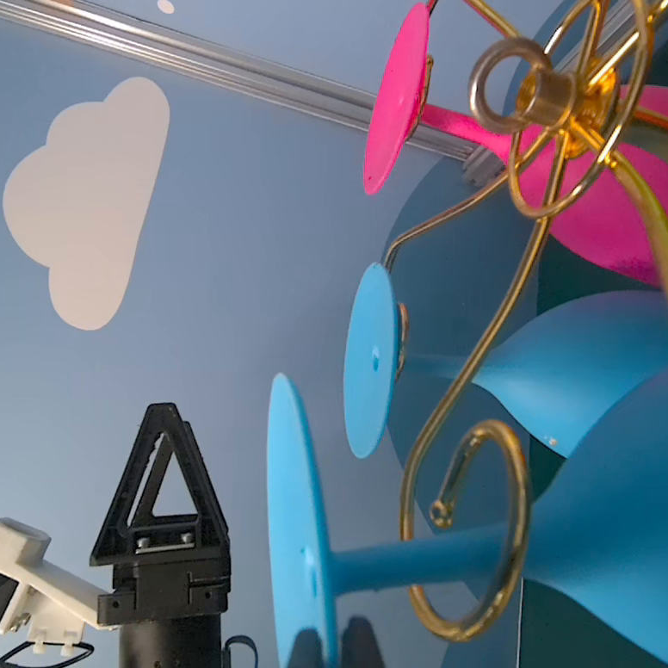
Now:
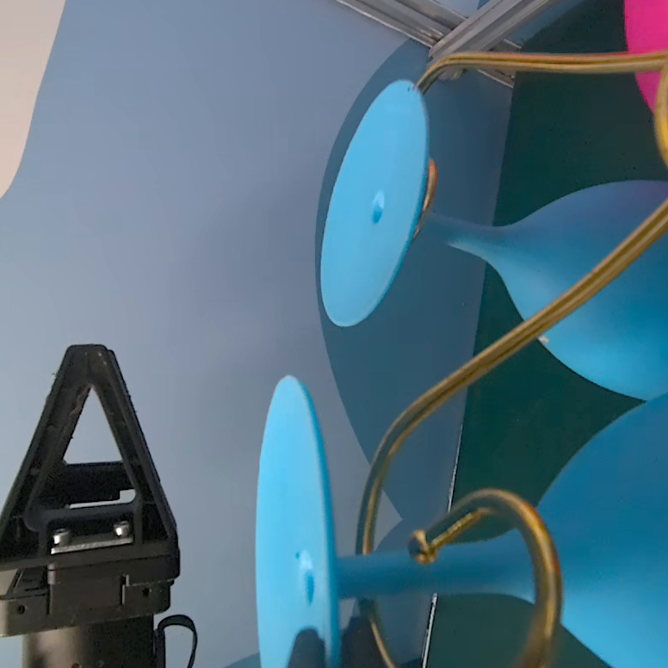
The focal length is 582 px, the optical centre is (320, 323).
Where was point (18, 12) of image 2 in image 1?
[125, 178]
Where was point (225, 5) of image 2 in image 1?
[284, 153]
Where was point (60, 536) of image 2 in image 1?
[142, 542]
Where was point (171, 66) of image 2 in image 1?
[242, 205]
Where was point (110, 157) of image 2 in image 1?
[195, 281]
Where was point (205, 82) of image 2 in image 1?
[270, 214]
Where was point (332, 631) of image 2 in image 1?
on the gripper
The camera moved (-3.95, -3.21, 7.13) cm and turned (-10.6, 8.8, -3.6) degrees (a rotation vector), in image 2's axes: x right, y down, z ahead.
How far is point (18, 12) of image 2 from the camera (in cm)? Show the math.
Match in image 1: (125, 178)
Lens distortion: small, but non-square pixels can throw off triangulation
Depth: about 55.0 cm
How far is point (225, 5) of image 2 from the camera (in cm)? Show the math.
Match in image 1: (284, 153)
Lens distortion: small, but non-square pixels can throw off triangulation
Depth: about 62.6 cm
